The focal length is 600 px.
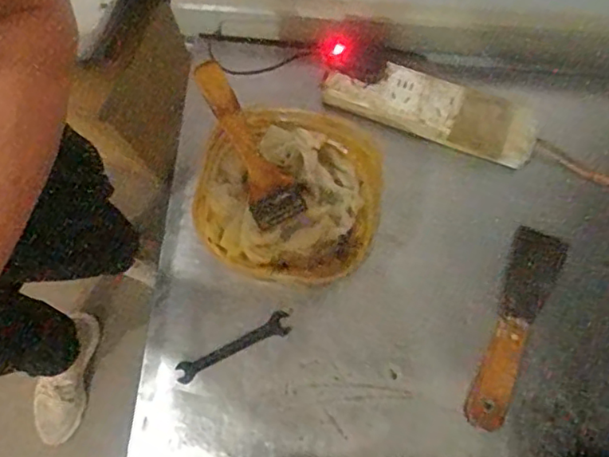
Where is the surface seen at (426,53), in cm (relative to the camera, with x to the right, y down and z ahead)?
(12.2, -17.7, 61.0)

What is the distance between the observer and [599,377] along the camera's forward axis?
20.69 inches

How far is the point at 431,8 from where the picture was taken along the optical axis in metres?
0.543

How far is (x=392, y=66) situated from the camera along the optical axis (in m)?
0.555

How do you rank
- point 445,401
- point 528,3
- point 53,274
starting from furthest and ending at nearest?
1. point 53,274
2. point 445,401
3. point 528,3

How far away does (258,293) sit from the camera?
0.561 metres

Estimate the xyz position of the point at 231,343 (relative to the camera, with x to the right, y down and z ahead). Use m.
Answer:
(-0.068, 0.107, 0.560)

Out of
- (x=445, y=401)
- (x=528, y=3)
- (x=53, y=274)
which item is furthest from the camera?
(x=53, y=274)

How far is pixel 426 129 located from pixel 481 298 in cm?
16.4

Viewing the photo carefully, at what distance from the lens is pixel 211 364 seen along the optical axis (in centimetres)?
55.2

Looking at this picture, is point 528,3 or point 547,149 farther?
point 547,149

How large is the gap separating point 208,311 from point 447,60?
34.3 centimetres

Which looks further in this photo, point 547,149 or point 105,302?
point 105,302

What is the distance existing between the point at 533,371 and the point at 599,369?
0.175ft

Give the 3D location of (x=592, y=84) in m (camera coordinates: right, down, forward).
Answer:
(0.276, -0.138, 0.584)

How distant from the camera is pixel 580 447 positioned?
527 millimetres

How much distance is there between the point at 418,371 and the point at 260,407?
0.147 metres

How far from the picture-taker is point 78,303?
121.2 centimetres

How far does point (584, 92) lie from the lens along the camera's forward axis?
23.27 inches

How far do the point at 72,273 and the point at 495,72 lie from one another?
921 millimetres

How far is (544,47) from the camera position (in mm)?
556

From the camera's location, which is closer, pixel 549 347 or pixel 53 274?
pixel 549 347
